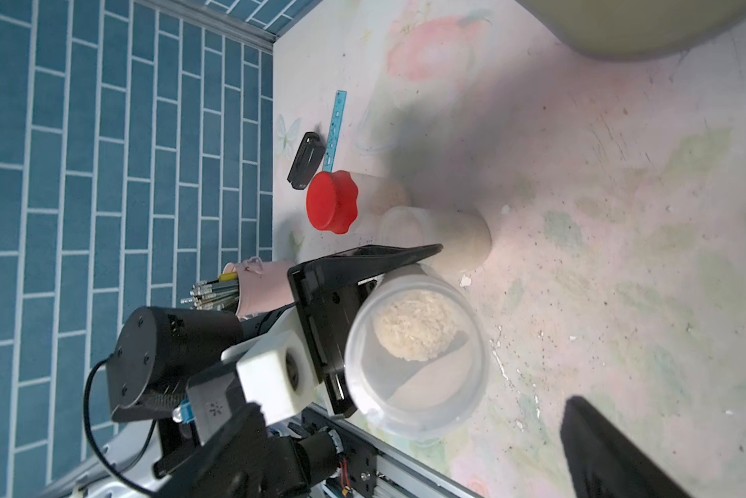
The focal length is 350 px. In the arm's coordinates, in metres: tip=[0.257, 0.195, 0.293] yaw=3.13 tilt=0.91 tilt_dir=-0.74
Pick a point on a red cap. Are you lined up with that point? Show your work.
Red cap: pixel (331, 201)
Spot straight below the gripper: (480, 379)
Error right in the image: about -0.266 m
Error up in the image: about 0.094 m
Image right, in the arm's axes = (cos(yaw), sin(yaw)) = (cos(3.13), sin(3.13)) = (-1.000, 0.012)
Image up, in the arm's axes = (-sin(yaw), cos(yaw)) = (-0.012, -1.000)
Move = error right * image right + error up * image up = -0.266 * (-1.000, 0.012) + 0.094 * (-0.012, -1.000) = (0.265, -0.097) m
Goal = tip + move = (0.257, 0.195) + (0.265, -0.097) = (0.522, 0.098) m
Distance to move = sqrt(0.265^2 + (-0.097)^2) = 0.282 m
Lined up (within 0.02 m)? 0.282 >= 0.02, so no
